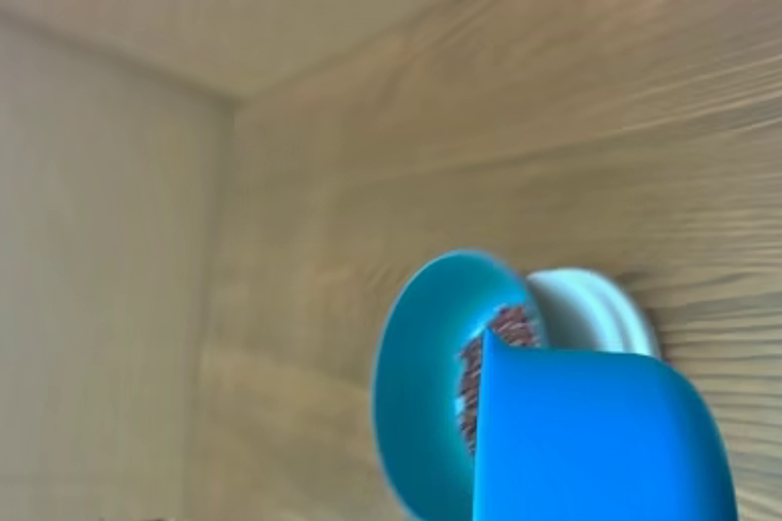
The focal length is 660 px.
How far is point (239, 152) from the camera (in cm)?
100.4
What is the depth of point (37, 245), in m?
0.921
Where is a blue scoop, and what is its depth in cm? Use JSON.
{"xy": [603, 475], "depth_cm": 11.1}
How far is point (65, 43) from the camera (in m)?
0.900
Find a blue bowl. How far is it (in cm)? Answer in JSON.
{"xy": [463, 285], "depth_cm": 43.3}
